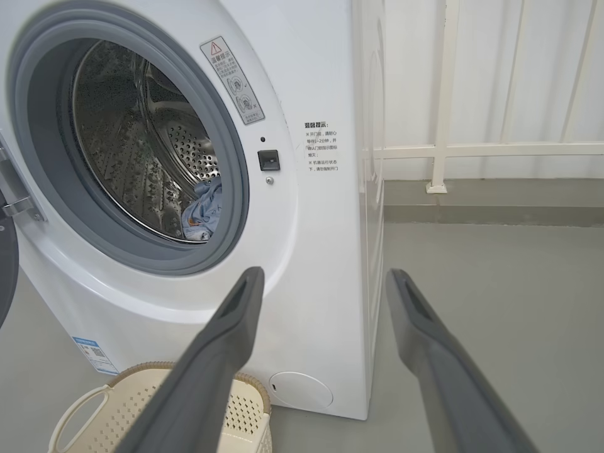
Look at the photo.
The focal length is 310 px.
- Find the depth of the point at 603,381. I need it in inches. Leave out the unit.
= 19.3
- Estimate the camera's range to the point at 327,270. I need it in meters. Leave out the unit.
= 0.358
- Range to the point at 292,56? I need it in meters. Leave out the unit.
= 0.257
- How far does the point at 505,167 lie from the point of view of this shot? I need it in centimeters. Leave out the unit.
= 107.4
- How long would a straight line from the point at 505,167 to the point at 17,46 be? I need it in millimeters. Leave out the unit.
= 1292
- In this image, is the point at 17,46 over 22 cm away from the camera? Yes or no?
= Yes.
